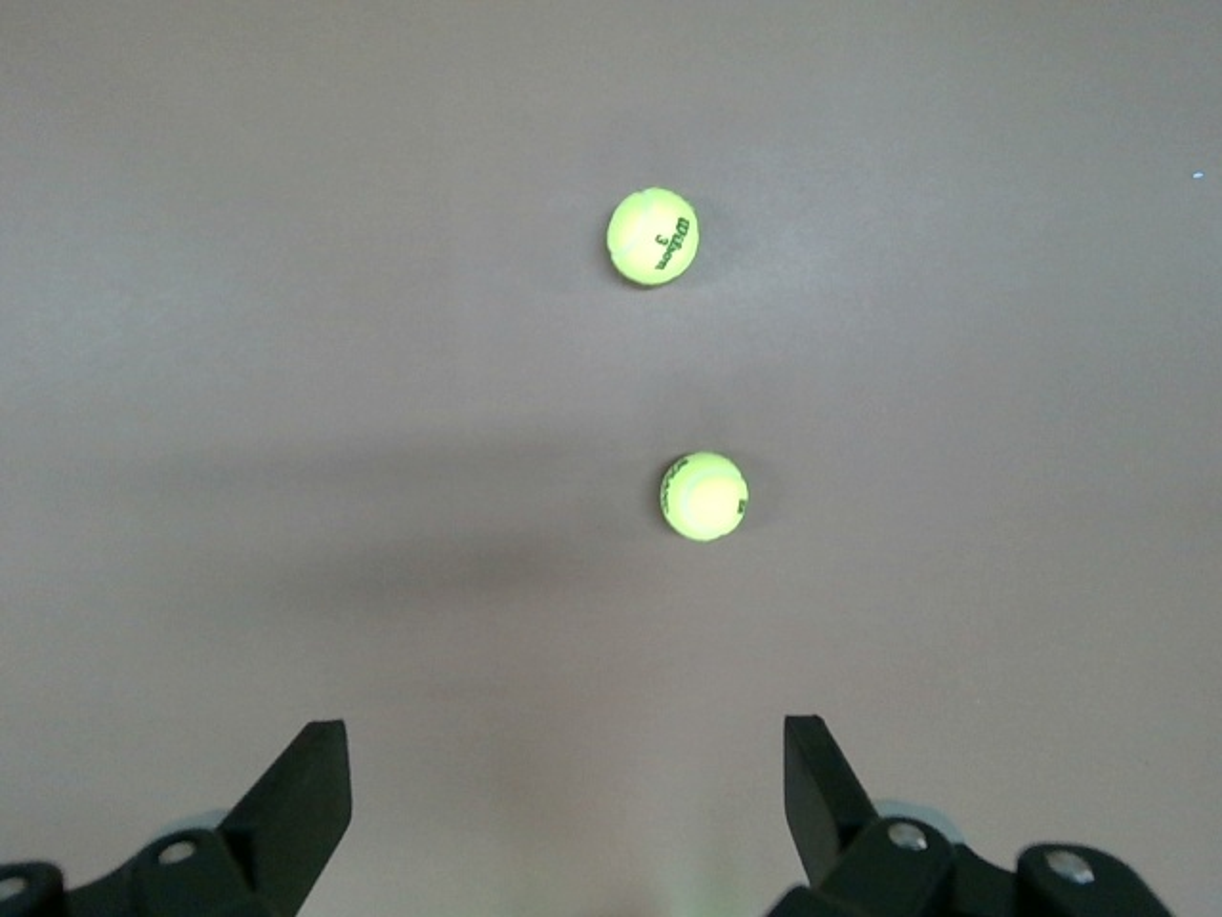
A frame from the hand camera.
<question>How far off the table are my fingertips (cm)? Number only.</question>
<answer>45.0</answer>
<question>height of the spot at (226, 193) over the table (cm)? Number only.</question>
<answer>0.0</answer>
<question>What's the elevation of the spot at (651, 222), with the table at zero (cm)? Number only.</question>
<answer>5.9</answer>
